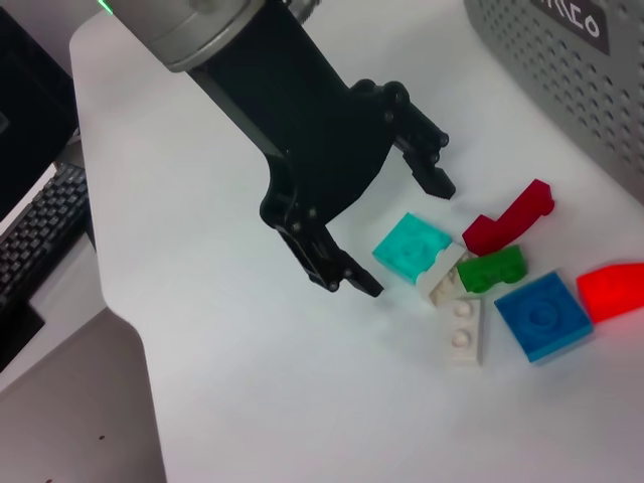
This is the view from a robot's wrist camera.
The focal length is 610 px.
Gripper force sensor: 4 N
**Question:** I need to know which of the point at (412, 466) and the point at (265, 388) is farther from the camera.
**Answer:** point at (265, 388)

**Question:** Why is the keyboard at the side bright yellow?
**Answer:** The keyboard isn't yellow; it's black.

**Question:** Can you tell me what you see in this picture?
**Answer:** I see my black gripper over a white table with several small colourful toy bricks, a grey perforated container and part of a black keyboard off to the side.

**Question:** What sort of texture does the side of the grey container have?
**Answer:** It is covered in rows of small dots or holes.

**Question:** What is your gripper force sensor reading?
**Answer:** My gripper force sensor reads 4 N.

